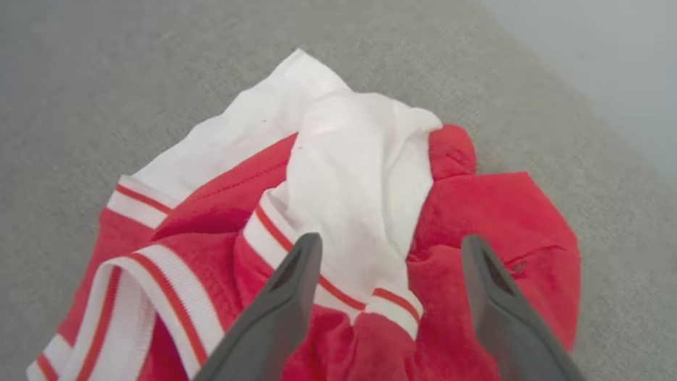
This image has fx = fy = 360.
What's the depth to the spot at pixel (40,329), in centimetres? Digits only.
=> 18.8
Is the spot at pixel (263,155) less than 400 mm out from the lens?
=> yes
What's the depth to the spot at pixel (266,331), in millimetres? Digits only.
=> 77
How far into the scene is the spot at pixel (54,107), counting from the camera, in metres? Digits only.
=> 0.218
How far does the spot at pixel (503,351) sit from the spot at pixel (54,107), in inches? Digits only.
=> 10.1
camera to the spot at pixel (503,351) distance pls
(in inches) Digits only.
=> 2.8
